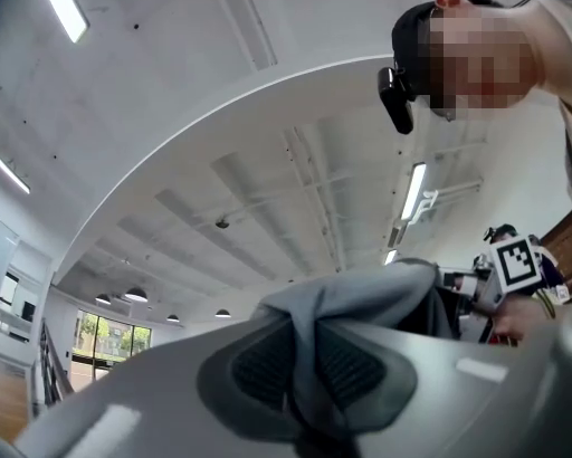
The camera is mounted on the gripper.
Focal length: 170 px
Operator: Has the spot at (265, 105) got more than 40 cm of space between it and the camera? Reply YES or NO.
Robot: YES
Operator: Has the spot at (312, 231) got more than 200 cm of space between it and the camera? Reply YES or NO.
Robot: YES
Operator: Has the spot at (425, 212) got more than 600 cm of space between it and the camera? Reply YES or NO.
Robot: NO
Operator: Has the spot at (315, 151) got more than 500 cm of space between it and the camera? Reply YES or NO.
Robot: NO
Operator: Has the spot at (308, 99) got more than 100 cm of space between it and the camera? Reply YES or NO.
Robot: NO
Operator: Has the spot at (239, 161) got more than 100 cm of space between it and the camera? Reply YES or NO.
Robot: YES
